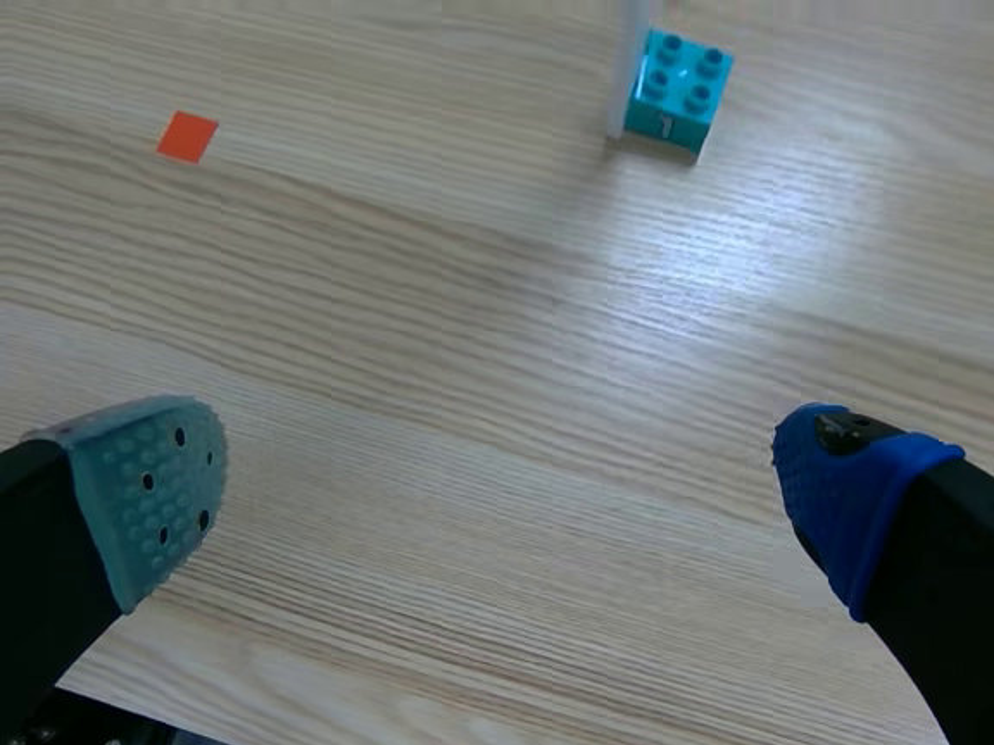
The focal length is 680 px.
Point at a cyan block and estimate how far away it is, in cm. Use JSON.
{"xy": [677, 93], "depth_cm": 25.7}
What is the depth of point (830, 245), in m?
0.265
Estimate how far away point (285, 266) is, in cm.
26.5
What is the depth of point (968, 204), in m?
0.268
